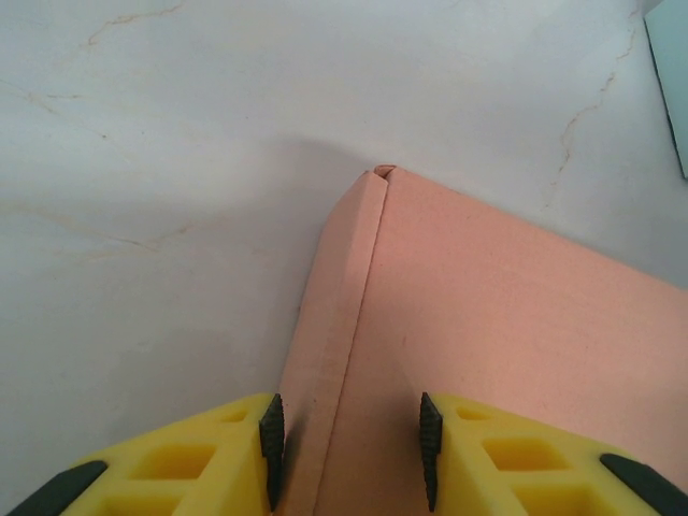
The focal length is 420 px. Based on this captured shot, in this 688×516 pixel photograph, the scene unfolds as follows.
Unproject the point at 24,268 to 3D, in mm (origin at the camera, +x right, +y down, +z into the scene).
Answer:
(-83, 3, 109)

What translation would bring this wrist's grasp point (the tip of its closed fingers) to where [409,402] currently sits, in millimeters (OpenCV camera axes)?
(13, -2, 1)

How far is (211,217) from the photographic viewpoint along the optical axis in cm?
12.9

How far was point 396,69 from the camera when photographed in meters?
0.17

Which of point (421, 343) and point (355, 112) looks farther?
point (355, 112)

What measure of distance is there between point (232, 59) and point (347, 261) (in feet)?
0.30

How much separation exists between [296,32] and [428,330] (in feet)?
0.40

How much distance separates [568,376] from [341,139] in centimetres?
10.4

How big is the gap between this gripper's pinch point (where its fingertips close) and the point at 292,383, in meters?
0.02

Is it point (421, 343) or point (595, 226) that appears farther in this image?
point (595, 226)

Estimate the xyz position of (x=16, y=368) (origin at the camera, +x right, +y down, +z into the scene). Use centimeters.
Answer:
(-8.1, 2.7, 10.4)

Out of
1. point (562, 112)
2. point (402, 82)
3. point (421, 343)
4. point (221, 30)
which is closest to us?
point (421, 343)

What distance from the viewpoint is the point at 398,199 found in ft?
0.34

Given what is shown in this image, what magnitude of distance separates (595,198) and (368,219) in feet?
0.47

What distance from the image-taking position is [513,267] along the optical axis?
4.49 inches

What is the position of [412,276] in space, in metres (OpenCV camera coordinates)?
(0.016, 0.005, 0.100)

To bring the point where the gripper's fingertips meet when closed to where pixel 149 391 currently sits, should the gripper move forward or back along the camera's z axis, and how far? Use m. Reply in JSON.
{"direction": "forward", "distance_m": 0.019}

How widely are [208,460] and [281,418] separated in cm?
2.2

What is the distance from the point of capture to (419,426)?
0.10 metres

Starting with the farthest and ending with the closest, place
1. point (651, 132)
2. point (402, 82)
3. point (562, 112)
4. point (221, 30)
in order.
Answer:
point (651, 132) → point (562, 112) → point (402, 82) → point (221, 30)

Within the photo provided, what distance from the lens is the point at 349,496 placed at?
85mm

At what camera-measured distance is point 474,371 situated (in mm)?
103

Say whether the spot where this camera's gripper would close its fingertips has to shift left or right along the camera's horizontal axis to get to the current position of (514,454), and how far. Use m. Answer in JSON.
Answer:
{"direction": "right", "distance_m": 0.027}

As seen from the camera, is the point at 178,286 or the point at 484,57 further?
the point at 484,57

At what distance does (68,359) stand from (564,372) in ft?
0.43

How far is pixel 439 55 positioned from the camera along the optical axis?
0.18 meters

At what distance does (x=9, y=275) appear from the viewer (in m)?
0.11
